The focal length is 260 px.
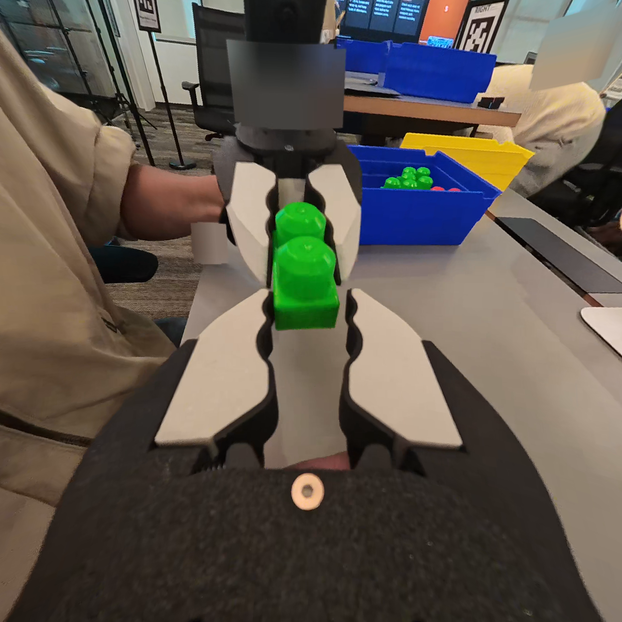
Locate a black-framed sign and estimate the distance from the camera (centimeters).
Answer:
(479, 28), 134.9 centimeters

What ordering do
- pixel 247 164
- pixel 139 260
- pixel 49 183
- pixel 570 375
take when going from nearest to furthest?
pixel 247 164
pixel 49 183
pixel 570 375
pixel 139 260

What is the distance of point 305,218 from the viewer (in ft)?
0.437

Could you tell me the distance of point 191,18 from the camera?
3.578 m

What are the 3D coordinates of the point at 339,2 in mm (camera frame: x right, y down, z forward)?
(299, -3174, 2687)

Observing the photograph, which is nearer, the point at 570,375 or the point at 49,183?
the point at 49,183

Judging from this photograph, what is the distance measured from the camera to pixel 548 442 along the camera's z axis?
24.7 cm

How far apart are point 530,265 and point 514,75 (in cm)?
84.2

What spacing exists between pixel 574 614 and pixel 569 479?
0.279 m

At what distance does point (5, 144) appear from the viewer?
19.9 cm

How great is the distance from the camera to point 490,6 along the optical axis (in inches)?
50.39

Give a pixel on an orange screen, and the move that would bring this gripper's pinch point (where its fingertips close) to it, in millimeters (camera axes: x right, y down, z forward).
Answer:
(441, 17), offset (1416, -3190, 2697)

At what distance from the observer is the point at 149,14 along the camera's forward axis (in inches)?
72.94

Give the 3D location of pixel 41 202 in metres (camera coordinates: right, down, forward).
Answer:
(-0.230, -0.092, 0.223)

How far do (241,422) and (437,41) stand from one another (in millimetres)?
4491

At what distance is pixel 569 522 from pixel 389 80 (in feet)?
3.173

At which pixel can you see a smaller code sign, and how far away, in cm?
(147, 13), 184.3 cm

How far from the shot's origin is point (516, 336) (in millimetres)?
338

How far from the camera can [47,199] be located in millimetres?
230

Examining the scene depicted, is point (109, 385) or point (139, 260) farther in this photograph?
point (139, 260)
